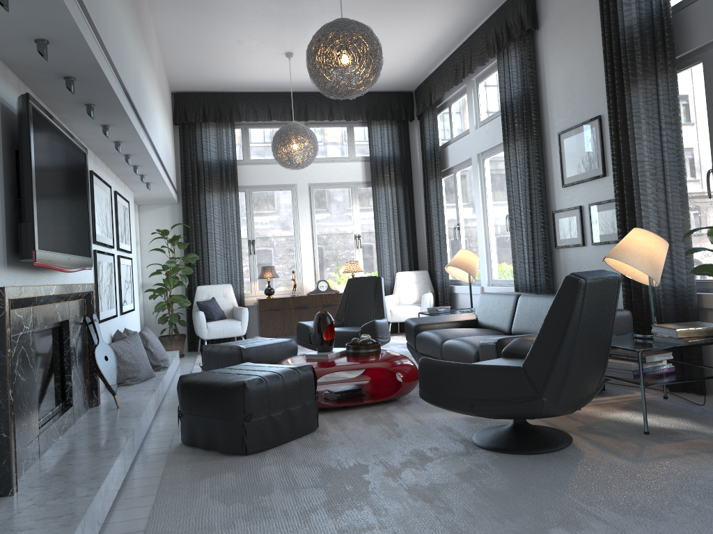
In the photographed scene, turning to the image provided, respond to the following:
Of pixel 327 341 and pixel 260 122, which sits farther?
pixel 260 122

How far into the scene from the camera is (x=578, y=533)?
1.95 metres

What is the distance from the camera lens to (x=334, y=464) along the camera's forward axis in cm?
286

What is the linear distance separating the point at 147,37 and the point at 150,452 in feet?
11.1

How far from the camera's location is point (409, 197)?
8.48 meters

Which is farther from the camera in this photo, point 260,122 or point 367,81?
point 260,122

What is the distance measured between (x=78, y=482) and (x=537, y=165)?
4385mm

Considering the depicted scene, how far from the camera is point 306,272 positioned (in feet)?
26.9

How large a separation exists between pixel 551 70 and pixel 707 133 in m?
1.80

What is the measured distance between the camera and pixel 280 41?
639cm

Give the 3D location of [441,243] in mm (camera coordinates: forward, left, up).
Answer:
(7793, -1077, -9)

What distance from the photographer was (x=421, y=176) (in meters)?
8.61

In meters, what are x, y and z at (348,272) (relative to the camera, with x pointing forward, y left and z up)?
(7.84, 0.10, -0.38)

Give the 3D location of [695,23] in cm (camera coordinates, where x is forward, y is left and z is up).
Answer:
(370, -203, 132)

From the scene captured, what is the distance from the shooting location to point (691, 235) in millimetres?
3905

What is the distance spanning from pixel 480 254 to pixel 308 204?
2.51 metres

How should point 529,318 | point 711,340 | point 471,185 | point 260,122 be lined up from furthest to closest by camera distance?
point 260,122, point 471,185, point 529,318, point 711,340

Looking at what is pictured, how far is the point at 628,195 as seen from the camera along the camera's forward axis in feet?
13.8

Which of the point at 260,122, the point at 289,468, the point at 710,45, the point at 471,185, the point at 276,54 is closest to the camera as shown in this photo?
the point at 289,468

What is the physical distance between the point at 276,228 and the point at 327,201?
79 cm

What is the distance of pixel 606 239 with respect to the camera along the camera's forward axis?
4637 mm

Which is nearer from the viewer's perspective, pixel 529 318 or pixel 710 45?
pixel 710 45

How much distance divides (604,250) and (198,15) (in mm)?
4066
